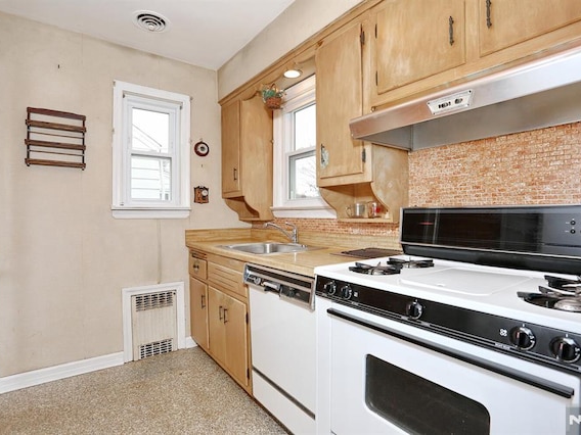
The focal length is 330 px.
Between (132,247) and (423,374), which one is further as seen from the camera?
(132,247)

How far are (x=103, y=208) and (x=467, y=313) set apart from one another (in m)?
2.75

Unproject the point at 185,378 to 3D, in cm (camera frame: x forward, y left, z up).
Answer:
(251, 78, -120)

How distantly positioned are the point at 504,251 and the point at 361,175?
0.79m

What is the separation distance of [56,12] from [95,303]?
217 centimetres

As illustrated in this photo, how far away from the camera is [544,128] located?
1.38 meters

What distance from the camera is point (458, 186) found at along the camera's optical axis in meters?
1.70

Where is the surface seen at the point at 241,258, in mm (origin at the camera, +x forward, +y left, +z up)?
(2128, 307, -264)

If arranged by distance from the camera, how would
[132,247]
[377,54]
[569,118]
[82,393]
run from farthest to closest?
[132,247]
[82,393]
[377,54]
[569,118]

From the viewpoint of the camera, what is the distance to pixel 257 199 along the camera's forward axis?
3.07m

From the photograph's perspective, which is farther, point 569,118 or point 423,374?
point 569,118

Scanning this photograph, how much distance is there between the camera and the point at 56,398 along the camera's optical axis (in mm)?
2313

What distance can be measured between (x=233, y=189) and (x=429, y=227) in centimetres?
189

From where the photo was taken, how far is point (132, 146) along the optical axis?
2944 millimetres

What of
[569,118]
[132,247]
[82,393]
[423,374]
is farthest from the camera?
[132,247]

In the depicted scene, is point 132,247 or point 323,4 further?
point 132,247

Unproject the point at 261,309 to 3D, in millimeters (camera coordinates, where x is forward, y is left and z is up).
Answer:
(1938, 167, -538)

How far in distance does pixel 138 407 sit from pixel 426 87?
250 centimetres

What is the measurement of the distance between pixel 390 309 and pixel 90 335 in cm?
256

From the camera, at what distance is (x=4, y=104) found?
7.92 feet

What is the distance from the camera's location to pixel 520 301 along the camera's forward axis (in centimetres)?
92

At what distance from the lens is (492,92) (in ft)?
3.69

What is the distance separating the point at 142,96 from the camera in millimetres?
2950
